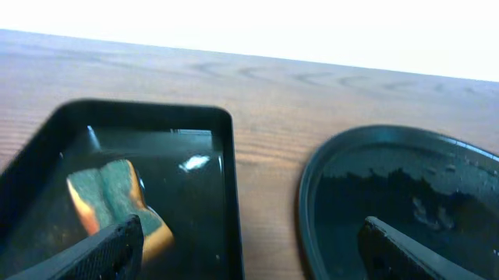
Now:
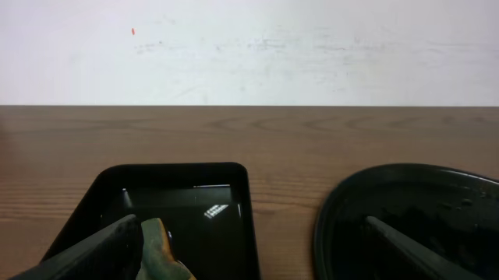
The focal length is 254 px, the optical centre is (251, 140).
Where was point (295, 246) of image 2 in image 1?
[278, 200]
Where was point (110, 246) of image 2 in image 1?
on the gripper
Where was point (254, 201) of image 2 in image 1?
[237, 152]
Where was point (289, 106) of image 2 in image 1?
[281, 57]
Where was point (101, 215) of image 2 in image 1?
[61, 154]
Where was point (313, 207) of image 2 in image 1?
[298, 161]
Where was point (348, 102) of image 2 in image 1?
[343, 58]
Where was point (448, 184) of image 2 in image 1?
[435, 150]
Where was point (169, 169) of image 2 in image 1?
[143, 109]
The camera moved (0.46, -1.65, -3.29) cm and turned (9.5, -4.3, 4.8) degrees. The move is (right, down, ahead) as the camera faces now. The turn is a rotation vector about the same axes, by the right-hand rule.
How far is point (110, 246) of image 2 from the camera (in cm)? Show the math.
Same point in image 1: it moves with the camera, so can't triangulate
Estimated depth ≈ 7.5 cm
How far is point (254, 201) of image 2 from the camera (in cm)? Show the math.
Same point in image 1: (237, 152)
Lens distortion: small
Corrected for the turn = (237, 152) rotated by (-9.5, 4.3, -4.8) degrees = (259, 195)
Disparity in y = 195 - 201 = -6 px, too small to triangulate
Estimated depth ≈ 33.9 cm
